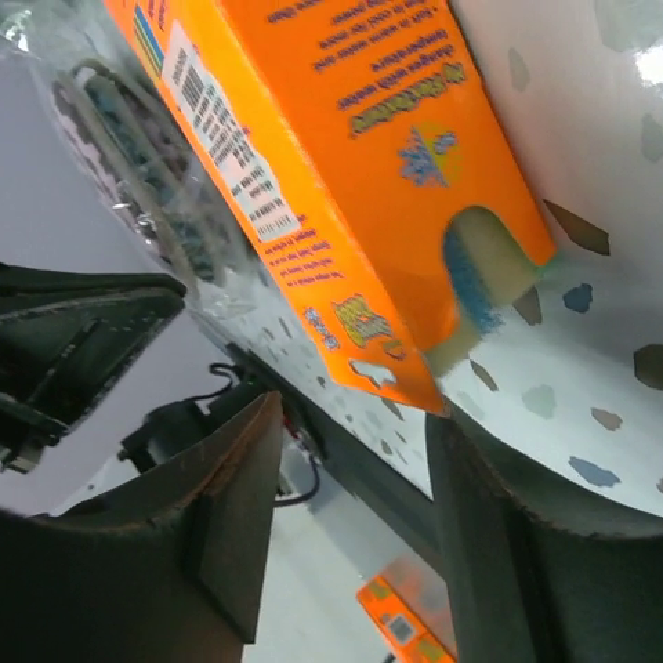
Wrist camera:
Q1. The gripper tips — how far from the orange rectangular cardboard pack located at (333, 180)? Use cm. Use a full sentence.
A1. The gap from the gripper tips to the orange rectangular cardboard pack located at (333, 180) is around 7 centimeters.

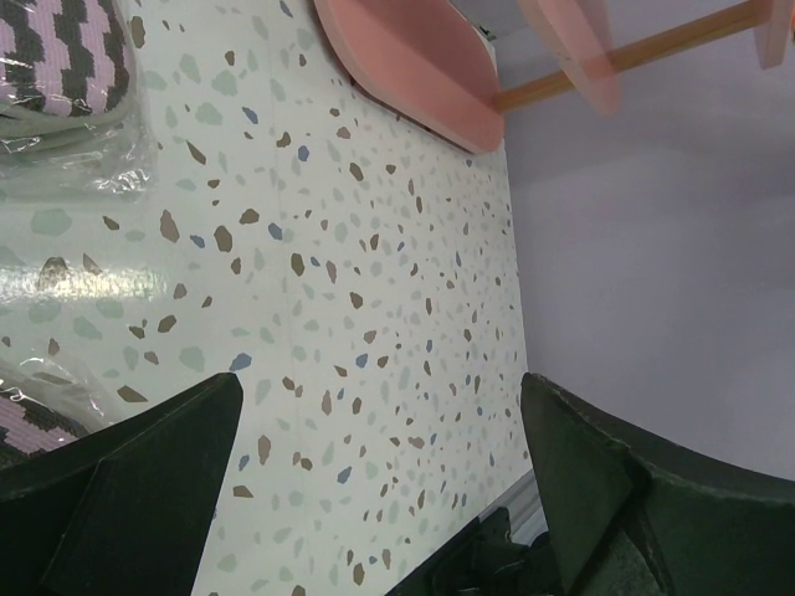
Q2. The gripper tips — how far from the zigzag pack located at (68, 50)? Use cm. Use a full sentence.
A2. The gap from the gripper tips to the zigzag pack located at (68, 50) is around 21 centimeters.

